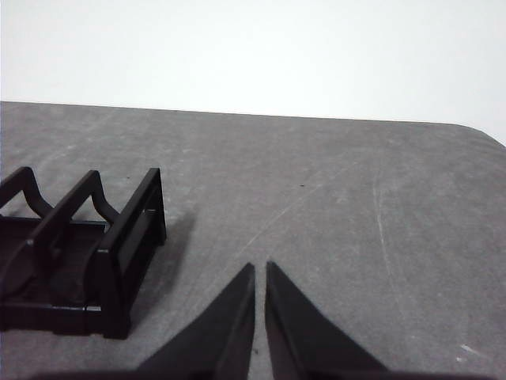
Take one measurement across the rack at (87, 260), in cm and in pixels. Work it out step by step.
True size ≈ 12.3 cm
Edges: (81, 334), (83, 176)
Apparent size = √((83 − 81)² + (334 − 176)²) = 158 px
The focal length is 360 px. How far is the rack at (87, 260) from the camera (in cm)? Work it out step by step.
Distance from the camera = focal length × true size ÷ apparent size = 360 × 12.3 ÷ 158 = 28.0 cm
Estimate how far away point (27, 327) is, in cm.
25.3
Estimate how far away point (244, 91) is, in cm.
70.5
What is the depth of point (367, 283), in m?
0.32
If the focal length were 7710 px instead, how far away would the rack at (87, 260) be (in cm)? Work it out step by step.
Distance from the camera = focal length × true size ÷ apparent size = 7710 × 12.3 ÷ 158 = 600.2 cm
